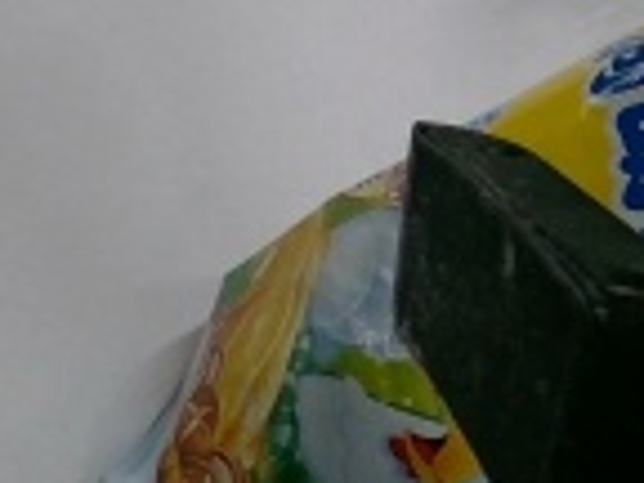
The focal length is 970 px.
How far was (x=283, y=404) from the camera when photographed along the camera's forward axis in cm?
17.0

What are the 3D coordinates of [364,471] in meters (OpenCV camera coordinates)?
(0.006, 0.036, 0.160)

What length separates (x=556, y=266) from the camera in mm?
85

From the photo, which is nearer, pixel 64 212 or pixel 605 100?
pixel 605 100

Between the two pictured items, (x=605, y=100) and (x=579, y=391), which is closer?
(x=579, y=391)

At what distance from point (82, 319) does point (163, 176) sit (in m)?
0.048

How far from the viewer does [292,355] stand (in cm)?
17.1

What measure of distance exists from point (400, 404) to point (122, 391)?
0.258ft

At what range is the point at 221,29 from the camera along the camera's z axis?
28.1cm

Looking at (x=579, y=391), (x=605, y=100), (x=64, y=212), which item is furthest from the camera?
(x=64, y=212)

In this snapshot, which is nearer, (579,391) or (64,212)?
(579,391)

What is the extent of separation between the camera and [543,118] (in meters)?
0.166

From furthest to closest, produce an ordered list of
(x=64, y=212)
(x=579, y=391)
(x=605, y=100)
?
1. (x=64, y=212)
2. (x=605, y=100)
3. (x=579, y=391)

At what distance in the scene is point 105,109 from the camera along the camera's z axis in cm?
24.3

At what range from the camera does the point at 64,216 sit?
0.223m

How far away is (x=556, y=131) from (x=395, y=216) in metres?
0.029

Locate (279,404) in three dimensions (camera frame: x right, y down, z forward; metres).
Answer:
(-0.008, 0.028, 0.170)

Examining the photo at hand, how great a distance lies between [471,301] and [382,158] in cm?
20.1

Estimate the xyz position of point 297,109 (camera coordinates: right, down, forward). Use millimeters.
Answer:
(-8, -38, 284)

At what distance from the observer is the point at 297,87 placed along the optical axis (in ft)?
0.947

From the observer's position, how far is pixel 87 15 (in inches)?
9.96

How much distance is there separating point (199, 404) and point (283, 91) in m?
0.125

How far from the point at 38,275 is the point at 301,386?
0.249ft
